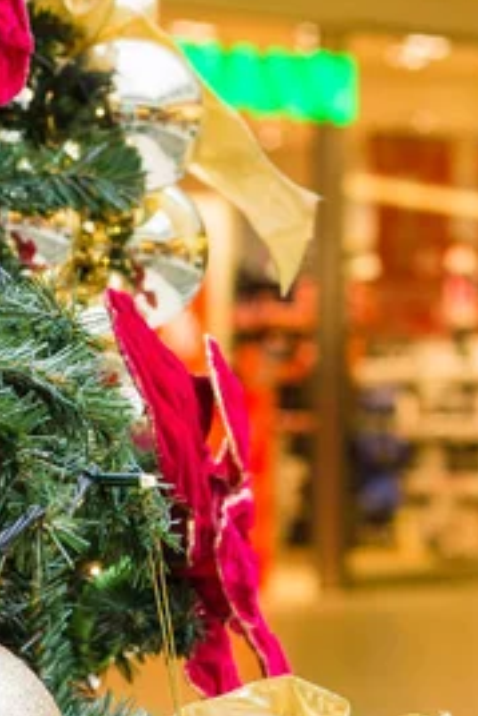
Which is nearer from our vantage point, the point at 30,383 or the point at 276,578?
the point at 30,383

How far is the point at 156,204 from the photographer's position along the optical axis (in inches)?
58.3

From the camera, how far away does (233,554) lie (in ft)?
4.01

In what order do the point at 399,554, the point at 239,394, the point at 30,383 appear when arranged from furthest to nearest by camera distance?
the point at 399,554, the point at 239,394, the point at 30,383

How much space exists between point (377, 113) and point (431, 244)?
81 cm

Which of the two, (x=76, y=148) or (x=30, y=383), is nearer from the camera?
(x=30, y=383)

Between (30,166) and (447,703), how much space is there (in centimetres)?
730

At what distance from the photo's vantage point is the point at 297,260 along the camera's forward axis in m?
1.47

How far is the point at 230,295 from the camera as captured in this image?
10.1 m

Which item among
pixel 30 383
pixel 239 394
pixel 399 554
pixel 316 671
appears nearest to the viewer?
pixel 30 383

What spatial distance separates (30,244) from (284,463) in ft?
28.5

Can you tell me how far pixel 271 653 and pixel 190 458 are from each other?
175 millimetres

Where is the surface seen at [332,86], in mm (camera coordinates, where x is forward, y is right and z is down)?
(9946, 437, -1261)

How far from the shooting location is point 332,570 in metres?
10.0

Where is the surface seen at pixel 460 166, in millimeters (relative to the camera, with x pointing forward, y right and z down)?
(10945, 1143, -981)

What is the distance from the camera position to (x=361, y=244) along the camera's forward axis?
10370mm

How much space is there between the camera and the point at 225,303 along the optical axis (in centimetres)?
1006

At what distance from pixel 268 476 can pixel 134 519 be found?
8.93 metres

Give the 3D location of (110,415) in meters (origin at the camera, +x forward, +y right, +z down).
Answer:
(1.01, -0.06, 0.03)

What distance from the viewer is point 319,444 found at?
1000 cm

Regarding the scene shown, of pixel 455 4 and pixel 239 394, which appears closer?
pixel 239 394

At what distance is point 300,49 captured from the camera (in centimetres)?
970

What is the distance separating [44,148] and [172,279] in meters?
0.17
